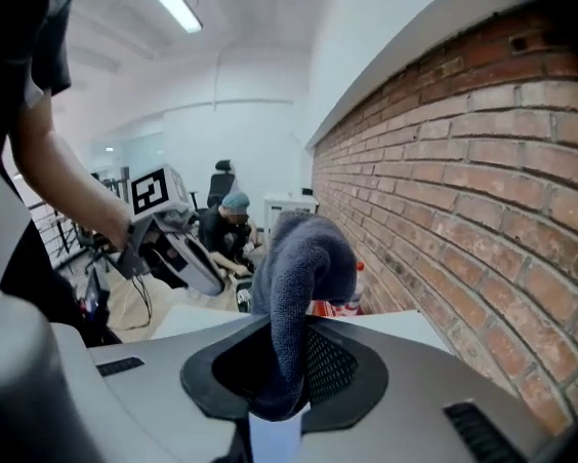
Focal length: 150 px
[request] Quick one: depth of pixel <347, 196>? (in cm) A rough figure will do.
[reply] Looks like 88 centimetres.
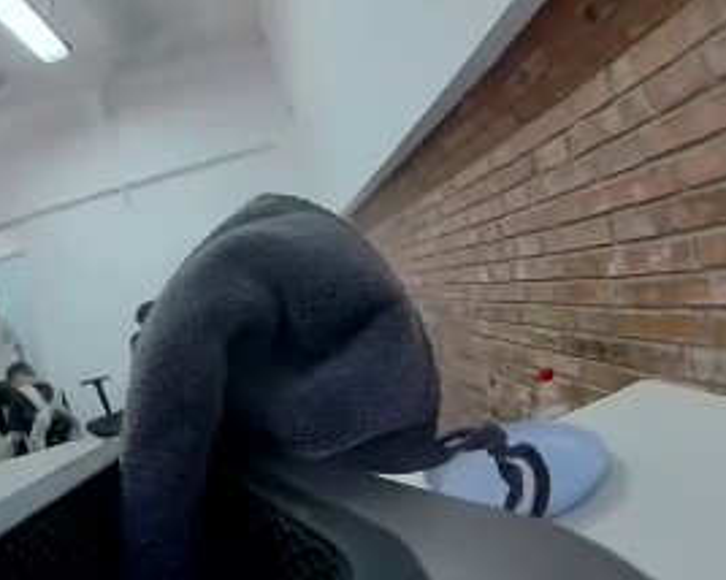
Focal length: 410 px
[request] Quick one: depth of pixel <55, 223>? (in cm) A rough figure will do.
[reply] Looks like 250 centimetres.
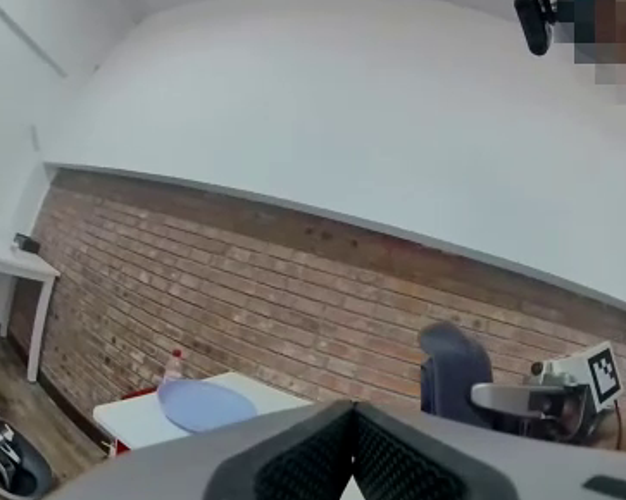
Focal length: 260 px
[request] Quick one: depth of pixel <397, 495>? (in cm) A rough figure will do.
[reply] Looks like 6 centimetres.
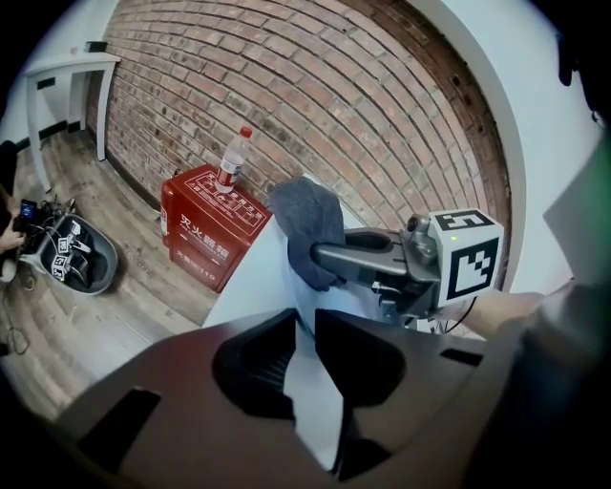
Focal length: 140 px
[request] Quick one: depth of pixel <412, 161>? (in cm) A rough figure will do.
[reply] Looks like 38 centimetres.
